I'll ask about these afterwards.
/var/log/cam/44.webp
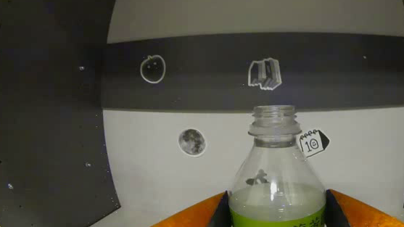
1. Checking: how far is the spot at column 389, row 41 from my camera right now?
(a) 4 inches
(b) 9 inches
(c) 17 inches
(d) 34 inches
b
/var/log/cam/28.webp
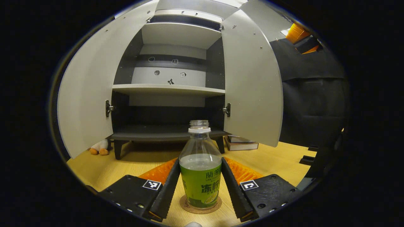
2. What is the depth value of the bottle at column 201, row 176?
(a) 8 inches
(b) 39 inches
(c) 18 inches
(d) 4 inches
d
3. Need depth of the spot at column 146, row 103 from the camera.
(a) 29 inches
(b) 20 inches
b
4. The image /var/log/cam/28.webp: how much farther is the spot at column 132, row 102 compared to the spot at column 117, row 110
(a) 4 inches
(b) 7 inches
b
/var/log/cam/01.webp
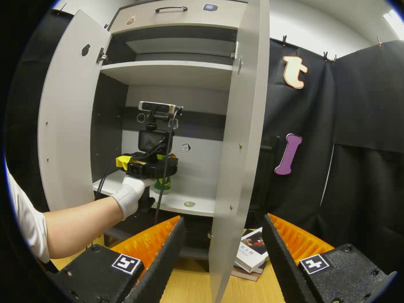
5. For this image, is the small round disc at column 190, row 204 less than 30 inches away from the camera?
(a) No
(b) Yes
b
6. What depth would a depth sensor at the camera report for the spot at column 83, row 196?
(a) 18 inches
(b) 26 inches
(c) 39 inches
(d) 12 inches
a
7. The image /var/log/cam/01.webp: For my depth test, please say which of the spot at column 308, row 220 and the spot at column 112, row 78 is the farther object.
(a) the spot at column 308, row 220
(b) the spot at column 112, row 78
a
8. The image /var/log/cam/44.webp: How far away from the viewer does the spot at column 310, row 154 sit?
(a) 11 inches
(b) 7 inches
a
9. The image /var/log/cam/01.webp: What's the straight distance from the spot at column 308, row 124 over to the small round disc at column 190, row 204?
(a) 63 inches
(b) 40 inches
b
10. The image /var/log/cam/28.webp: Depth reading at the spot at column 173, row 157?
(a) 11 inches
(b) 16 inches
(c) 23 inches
b
